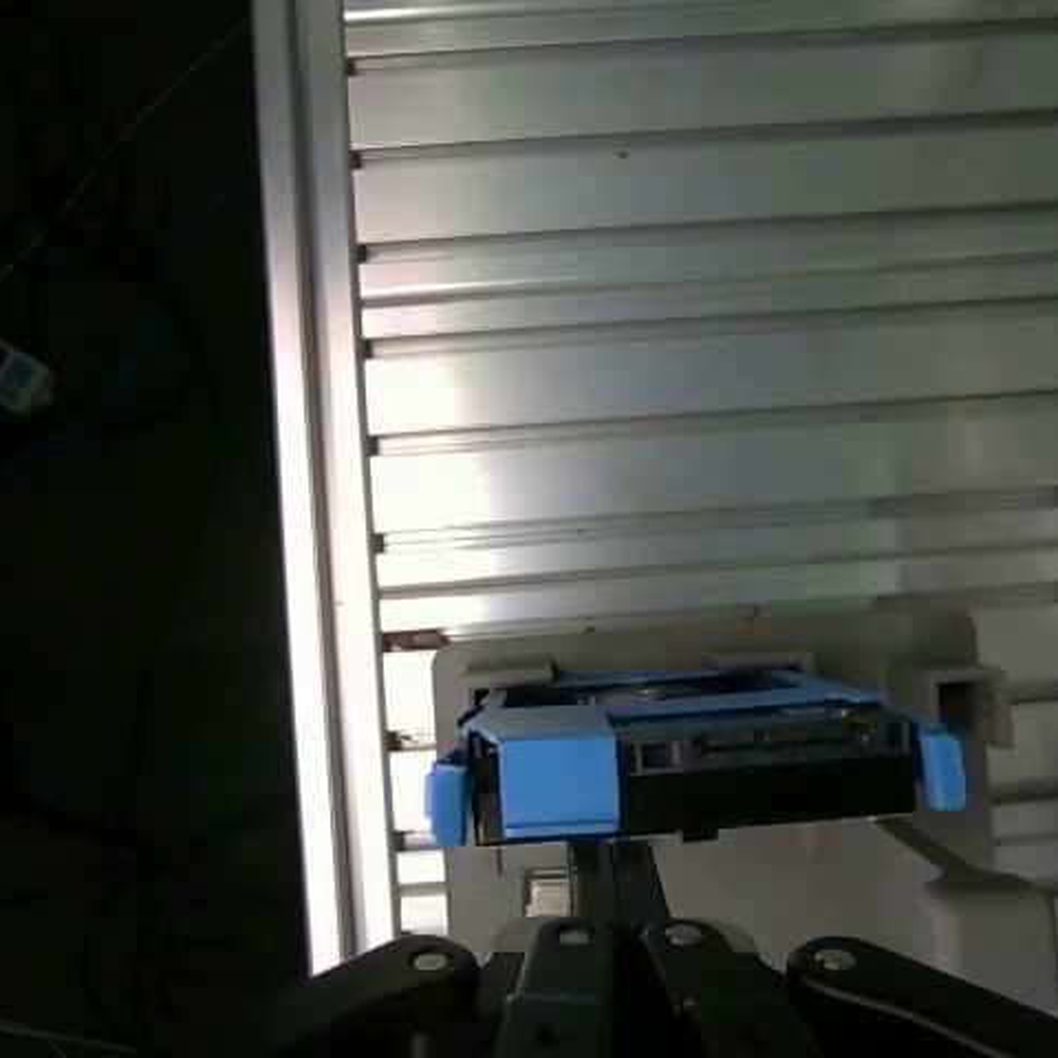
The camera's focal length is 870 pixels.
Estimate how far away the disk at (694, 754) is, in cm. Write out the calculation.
Real size ~ 11.4 cm
Endpoints: (432, 767), (956, 743)
Size in pixels = sqrt((956 - 432)**2 + (767 - 743)**2) = 525 px
Distance = focal length * real size / size in pixels = 870 * 11.4 / 525 = 18.9 cm
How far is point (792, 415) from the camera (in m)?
0.357
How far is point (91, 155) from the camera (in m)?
1.190
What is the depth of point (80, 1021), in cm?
115.7
